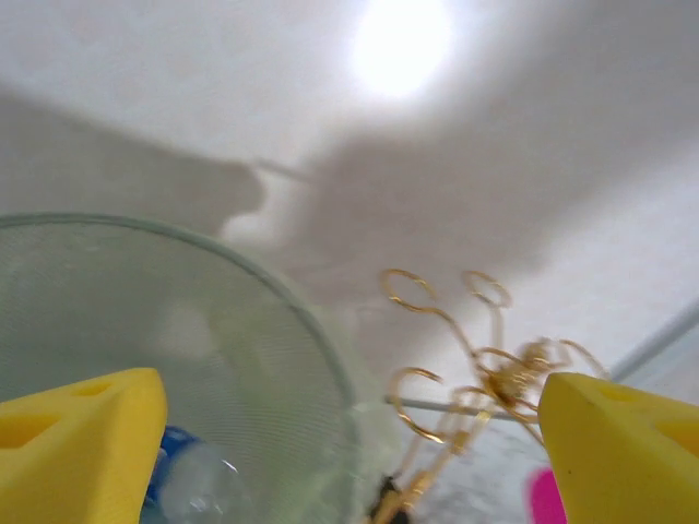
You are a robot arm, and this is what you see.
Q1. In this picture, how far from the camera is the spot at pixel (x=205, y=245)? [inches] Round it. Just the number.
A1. 13

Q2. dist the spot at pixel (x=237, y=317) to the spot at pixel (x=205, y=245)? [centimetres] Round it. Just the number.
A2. 6

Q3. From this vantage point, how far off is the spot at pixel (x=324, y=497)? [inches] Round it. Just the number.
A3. 9

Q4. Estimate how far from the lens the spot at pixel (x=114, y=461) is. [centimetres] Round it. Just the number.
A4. 8

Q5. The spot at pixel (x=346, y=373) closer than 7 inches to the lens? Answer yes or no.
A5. No

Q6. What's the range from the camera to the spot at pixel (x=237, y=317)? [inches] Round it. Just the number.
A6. 13

